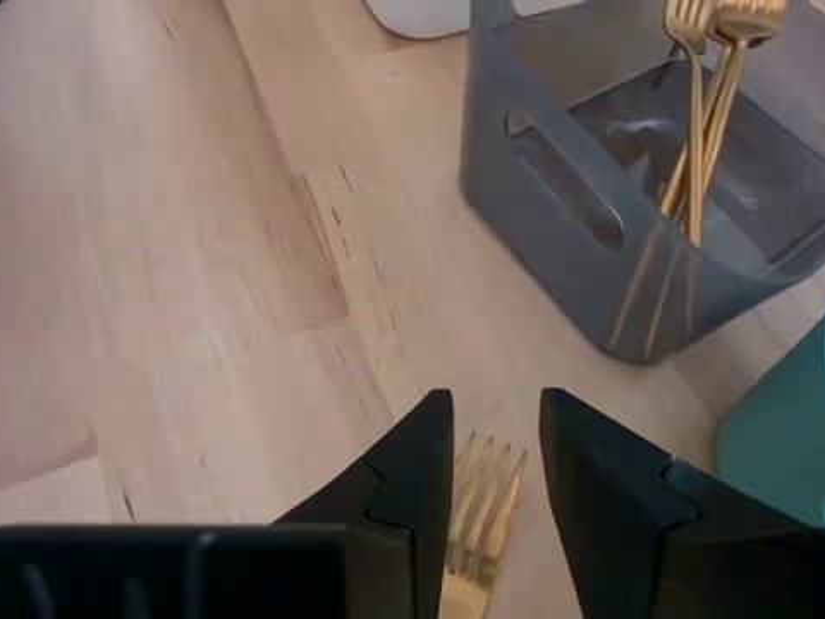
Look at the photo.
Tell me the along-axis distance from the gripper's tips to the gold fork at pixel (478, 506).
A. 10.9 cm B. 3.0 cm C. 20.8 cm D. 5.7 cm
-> D
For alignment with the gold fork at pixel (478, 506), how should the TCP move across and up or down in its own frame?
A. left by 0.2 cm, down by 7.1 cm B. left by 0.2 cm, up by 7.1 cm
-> A
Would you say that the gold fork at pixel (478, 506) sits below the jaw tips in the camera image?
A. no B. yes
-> B
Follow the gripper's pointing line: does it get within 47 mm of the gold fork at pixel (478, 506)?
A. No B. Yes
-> A
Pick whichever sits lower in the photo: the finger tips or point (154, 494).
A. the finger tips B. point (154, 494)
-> B
